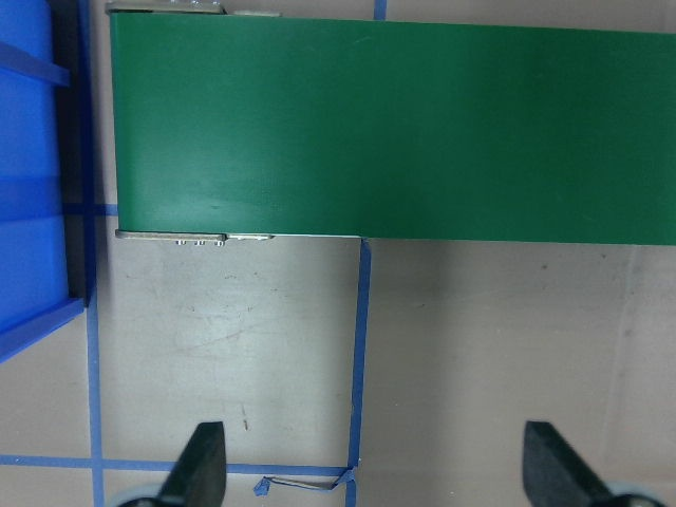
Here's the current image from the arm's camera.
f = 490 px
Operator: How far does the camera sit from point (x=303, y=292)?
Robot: Roughly 436 millimeters.
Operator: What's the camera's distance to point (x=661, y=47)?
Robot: The depth is 346 millimeters.
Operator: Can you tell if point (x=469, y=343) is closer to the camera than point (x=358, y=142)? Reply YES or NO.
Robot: NO.
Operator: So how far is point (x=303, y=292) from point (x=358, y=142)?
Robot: Looks like 150 millimeters.
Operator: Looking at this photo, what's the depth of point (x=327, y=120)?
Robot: 347 millimeters from the camera.
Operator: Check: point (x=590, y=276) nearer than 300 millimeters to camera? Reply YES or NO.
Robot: NO.
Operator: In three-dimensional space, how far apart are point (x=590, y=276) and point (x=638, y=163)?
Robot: 119 millimeters
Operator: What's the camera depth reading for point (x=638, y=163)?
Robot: The camera is 358 millimeters from point (x=638, y=163).
